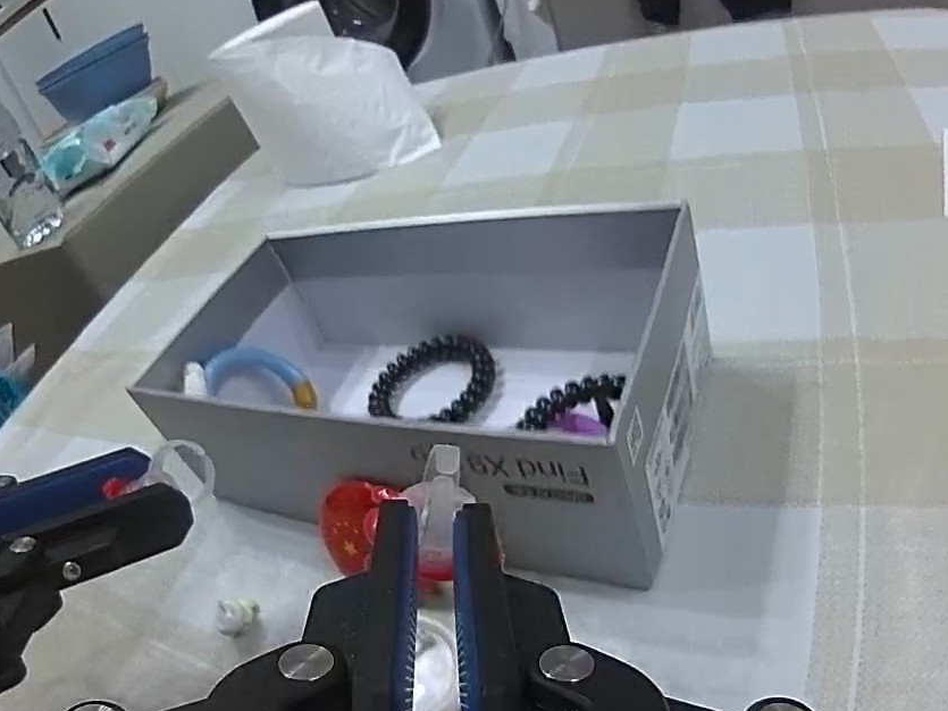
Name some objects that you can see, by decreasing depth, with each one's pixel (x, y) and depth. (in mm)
- blue plastic basin: [117, 68]; 747 mm
- white toilet paper roll: [320, 107]; 473 mm
- black bead bracelet: [470, 351]; 274 mm
- blue bracelet: [220, 367]; 267 mm
- gray cardboard box: [558, 297]; 248 mm
- black bead bracelet: [603, 391]; 219 mm
- red plastic object: [347, 520]; 201 mm

